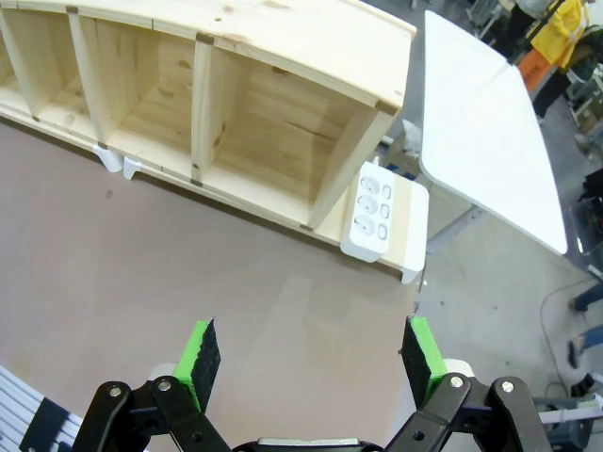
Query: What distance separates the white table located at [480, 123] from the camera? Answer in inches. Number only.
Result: 39.1
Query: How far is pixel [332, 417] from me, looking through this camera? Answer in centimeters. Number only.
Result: 47.8
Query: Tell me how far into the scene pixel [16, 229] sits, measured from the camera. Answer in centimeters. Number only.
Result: 45.0
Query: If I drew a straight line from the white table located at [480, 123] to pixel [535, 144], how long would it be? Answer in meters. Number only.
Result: 0.332
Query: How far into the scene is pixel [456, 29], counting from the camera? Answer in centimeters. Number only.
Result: 138.6
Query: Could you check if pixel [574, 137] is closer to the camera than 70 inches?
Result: No
